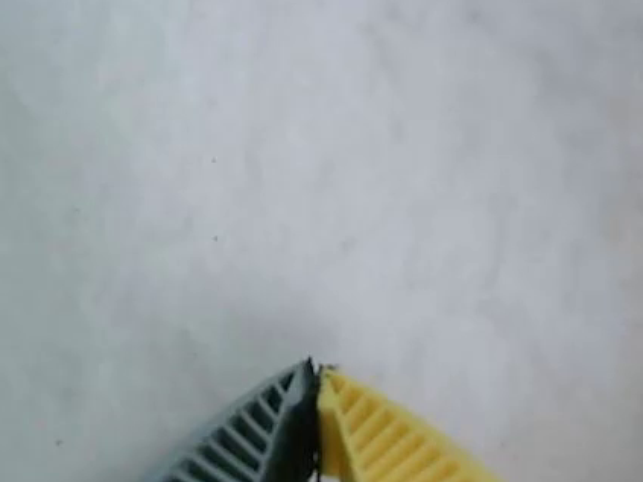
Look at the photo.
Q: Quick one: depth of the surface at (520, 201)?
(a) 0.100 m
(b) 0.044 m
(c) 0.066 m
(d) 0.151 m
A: d
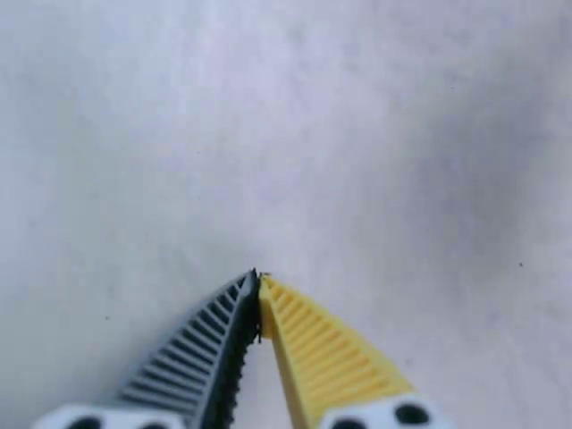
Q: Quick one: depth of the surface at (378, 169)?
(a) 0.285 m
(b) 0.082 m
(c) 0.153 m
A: c
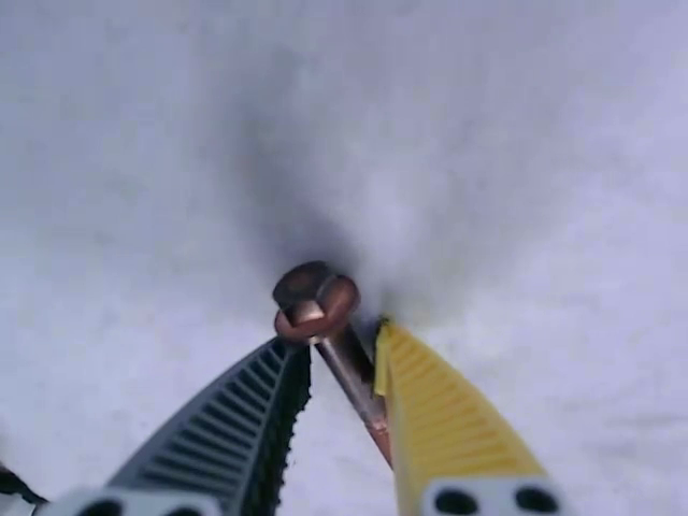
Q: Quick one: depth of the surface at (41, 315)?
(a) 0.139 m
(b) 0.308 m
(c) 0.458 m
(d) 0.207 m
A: a
